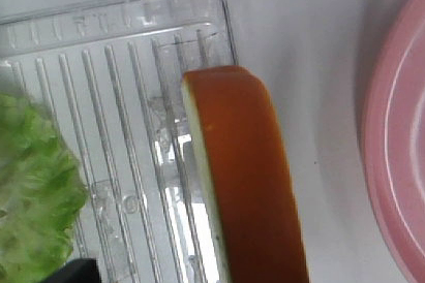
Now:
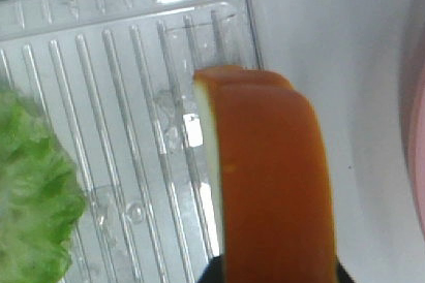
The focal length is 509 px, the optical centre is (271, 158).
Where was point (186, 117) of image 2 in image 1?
[175, 120]
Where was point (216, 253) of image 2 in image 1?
[200, 238]
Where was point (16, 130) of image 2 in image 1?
[28, 131]
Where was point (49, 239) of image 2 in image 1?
[54, 227]
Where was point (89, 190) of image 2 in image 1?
[90, 184]
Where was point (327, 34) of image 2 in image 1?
[294, 50]
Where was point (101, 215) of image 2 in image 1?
[100, 206]
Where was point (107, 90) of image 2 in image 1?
[107, 97]
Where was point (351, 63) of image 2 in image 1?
[314, 74]
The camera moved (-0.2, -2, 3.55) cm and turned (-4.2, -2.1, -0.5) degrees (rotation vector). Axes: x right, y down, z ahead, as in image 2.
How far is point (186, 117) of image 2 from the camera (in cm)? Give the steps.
Match in image 1: (175, 120)
Lens distortion: small
Without the rotation = (175, 120) rotated by (4.2, 2.1, 0.5) degrees = (194, 82)
Disparity in y = 82 − 117 = -35 px
Pixels from centre = 82 − 158 = -76 px
Depth = (focal length × move down − pixels from centre × move ahead) / disparity = (509 × (-2) − (-76) × 3.55) / (-35) = (-1018 − (-269.8)) / (-35) = -748.2 / (-35) = 21.4 cm
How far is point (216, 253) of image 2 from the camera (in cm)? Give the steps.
Match in image 1: (200, 238)
Lens distortion: small
Without the rotation = (200, 238) rotated by (4.2, 2.1, 0.5) degrees = (219, 199)
Disparity in y = 199 − 253 = -54 px
Pixels from centre = 199 − 158 = 41 px
Depth = (focal length × move down − pixels from centre × move ahead) / disparity = (509 × (-2) − 41 × 3.55) / (-54) = (-1018 − 145.55) / (-54) = -1163.55 / (-54) = 21.5 cm
